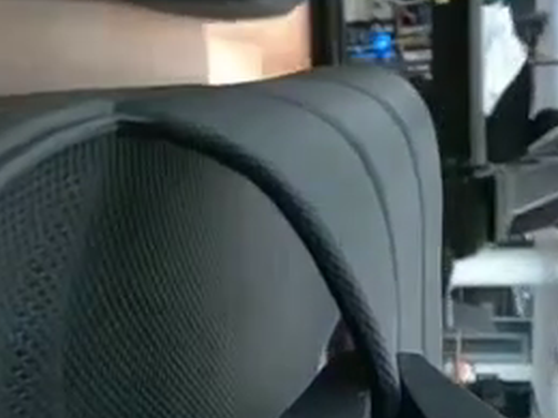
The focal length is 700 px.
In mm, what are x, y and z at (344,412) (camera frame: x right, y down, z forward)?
(8, 24, 80)

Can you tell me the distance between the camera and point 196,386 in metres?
0.130

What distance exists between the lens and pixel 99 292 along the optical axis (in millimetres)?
115

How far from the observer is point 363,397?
0.085m

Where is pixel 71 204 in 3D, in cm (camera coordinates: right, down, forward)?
(-3.1, 0.0, 10.6)

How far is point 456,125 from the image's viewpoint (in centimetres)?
106.1

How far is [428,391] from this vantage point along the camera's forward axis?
0.284 ft

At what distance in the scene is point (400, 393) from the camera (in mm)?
88

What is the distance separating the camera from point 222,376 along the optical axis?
0.442 feet

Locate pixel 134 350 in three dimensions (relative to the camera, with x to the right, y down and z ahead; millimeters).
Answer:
(-25, 25, 122)

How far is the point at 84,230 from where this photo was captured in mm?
109

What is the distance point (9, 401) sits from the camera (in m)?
0.103
